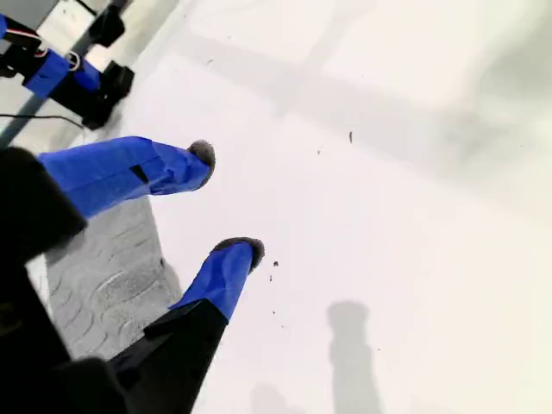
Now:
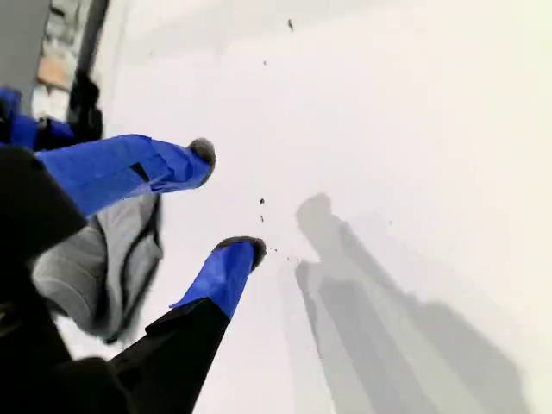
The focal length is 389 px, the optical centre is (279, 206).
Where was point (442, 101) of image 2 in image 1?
[455, 292]
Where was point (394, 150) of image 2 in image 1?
[407, 306]
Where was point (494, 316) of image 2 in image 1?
out of view
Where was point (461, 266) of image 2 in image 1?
out of view
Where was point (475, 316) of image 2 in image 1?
out of view
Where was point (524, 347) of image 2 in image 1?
out of view
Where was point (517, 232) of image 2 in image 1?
out of view
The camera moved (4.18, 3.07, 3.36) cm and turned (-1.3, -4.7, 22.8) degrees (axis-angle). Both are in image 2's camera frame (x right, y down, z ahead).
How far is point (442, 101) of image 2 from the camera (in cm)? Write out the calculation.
Same point in image 1: (455, 292)
Lens distortion: small
Without the rotation = (455, 292) rotated by (1.3, 4.7, -22.8) degrees = (513, 202)
Disparity in y = 202 − 101 = 101 px
Pixels from centre = 202 − 206 = -4 px
Depth = (focal length × move down − pixels from centre × move ahead) ÷ disparity = (389 × 3.07 − (-4) × 3.36) ÷ 101 = (1194.23 − (-13.44)) ÷ 101 = 1207.67 ÷ 101 = 12.0 cm
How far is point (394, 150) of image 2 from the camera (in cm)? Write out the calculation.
Same point in image 1: (407, 306)
Lens distortion: small
Without the rotation = (407, 306) rotated by (1.3, 4.7, -22.8) degrees = (470, 235)
Disparity in y = 235 − 150 = 85 px
Pixels from centre = 235 − 206 = 29 px
Depth = (focal length × move down − pixels from centre × move ahead) ÷ disparity = (389 × 3.07 − 29 × 3.36) ÷ 85 = (1194.23 − 97.44) ÷ 85 = 1096.79 ÷ 85 = 12.9 cm
